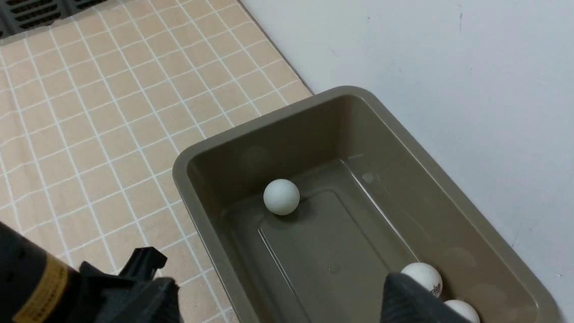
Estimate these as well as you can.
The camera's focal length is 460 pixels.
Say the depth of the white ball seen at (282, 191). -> 49.3 centimeters.
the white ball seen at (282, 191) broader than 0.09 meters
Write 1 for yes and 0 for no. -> 0
